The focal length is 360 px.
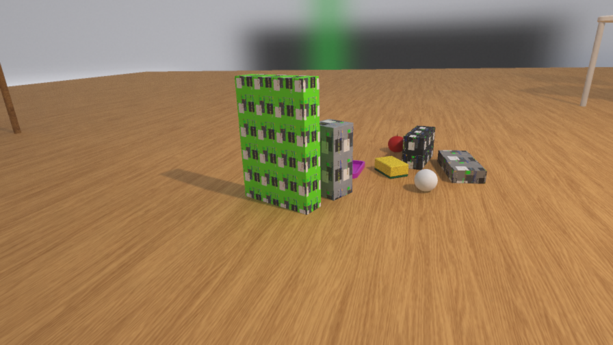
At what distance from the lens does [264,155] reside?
0.834 metres

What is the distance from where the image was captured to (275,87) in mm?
755

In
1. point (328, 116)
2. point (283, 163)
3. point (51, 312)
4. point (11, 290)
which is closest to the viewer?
point (51, 312)

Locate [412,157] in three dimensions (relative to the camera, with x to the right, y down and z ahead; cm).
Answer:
(31.8, -4.4, 106.6)

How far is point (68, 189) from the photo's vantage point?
0.995 meters

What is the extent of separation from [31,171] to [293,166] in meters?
0.942

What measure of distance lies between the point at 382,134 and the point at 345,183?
669 mm

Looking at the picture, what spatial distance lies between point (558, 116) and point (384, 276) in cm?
166.8

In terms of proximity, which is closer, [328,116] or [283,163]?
[283,163]

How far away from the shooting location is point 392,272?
595 mm

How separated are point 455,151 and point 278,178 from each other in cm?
60.3

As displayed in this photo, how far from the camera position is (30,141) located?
156.0cm

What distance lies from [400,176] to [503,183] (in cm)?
26.7

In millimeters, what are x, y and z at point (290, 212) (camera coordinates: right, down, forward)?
(-37, 92, 821)

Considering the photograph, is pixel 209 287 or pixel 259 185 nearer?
pixel 209 287

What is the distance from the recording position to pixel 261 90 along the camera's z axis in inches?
30.70

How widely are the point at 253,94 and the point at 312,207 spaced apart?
11.29 inches

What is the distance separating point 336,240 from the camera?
2.288 feet

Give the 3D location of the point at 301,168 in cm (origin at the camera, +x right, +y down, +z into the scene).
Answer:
(-1.1, -1.0, 77.6)

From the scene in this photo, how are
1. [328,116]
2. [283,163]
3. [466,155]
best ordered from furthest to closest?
[328,116] > [466,155] > [283,163]

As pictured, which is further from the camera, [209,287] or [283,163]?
[283,163]

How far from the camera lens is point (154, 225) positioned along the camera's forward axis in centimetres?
77.9

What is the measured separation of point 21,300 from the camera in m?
0.556
